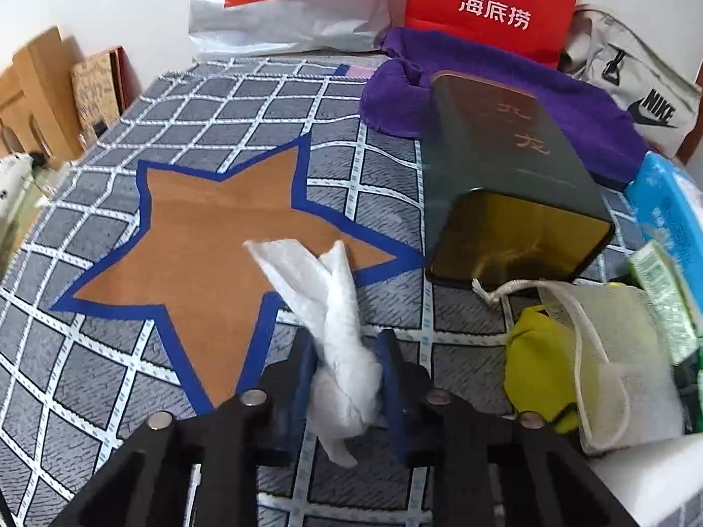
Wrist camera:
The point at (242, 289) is 0.0cm above the table.
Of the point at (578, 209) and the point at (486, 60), the point at (486, 60) is lower.
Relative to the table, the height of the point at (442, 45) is 2.7cm.
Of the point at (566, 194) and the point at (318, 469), the point at (566, 194) is higher.
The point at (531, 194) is 6.1cm above the table.
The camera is 12.3cm above the table.
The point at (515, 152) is 6.1cm above the table.
